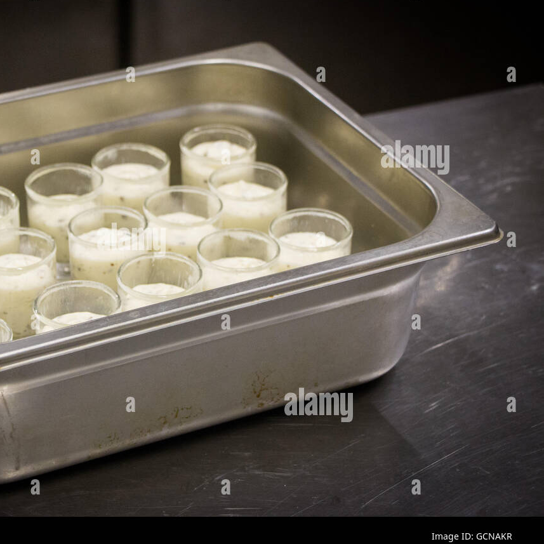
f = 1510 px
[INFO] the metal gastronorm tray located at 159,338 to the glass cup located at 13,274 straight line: 11.8 centimetres
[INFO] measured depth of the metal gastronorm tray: 68.0 centimetres
